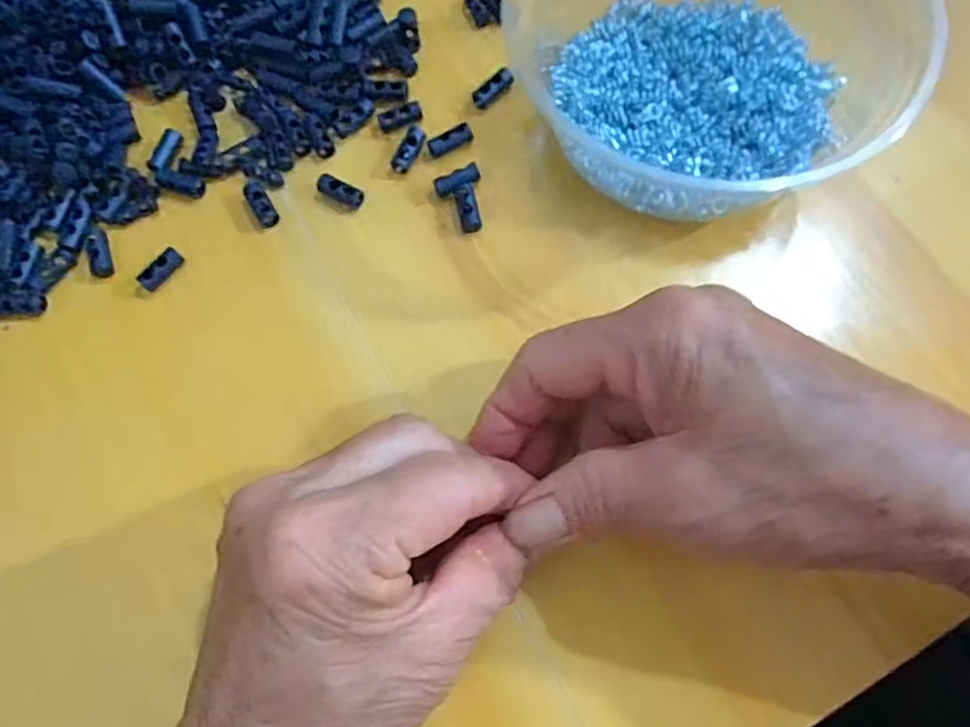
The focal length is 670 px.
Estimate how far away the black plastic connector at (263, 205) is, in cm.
26.4
